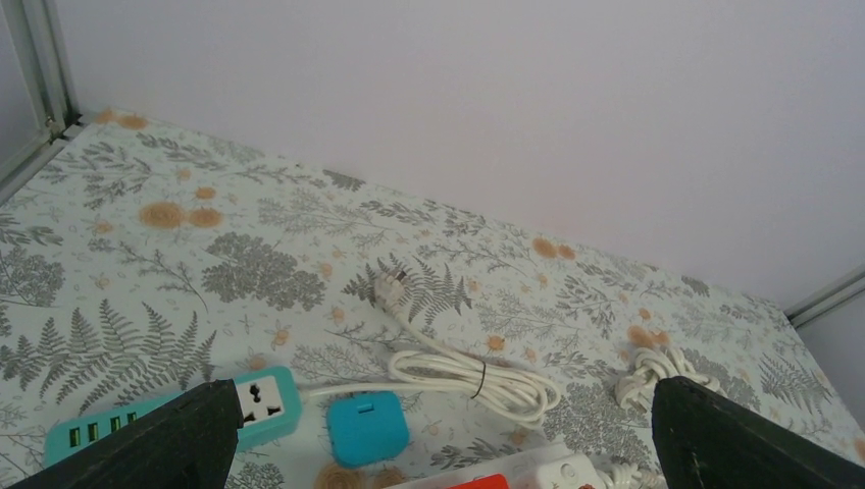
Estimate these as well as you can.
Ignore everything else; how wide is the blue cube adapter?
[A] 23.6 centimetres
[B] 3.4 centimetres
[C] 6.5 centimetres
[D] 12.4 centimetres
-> [C]
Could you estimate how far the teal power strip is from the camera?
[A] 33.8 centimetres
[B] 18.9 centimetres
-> [A]
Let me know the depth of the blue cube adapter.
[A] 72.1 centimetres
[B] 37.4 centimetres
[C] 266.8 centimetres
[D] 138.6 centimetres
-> [B]
